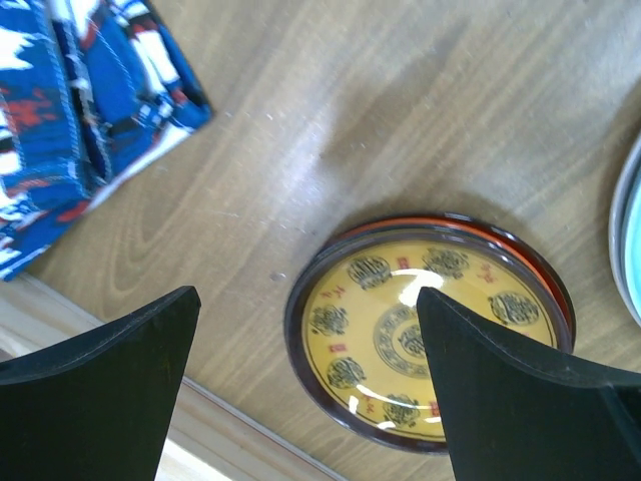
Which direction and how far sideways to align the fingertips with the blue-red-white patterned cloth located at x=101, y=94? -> Left by 0.12 m.
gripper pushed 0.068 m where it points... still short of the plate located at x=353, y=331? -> Nope.
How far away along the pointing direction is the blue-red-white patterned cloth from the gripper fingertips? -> About 0.13 m.
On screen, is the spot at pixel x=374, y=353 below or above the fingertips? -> Below.
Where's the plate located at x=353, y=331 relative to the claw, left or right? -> Right.
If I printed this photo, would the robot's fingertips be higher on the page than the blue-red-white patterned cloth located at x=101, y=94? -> Nope.
